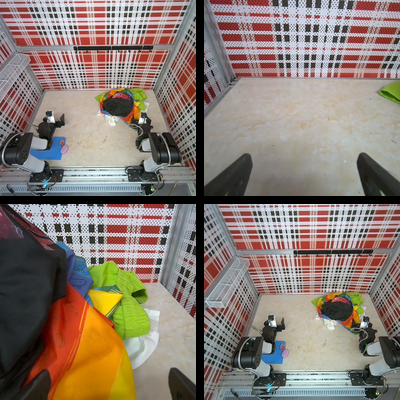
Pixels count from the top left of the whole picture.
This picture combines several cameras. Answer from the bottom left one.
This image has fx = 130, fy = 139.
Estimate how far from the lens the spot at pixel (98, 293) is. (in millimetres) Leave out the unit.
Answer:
211
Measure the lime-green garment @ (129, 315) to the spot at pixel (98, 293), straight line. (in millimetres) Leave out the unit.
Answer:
64
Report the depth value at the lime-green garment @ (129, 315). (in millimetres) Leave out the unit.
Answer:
212
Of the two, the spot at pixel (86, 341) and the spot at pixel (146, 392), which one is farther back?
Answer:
spot at pixel (146, 392)
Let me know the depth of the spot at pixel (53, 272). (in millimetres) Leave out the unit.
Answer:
121
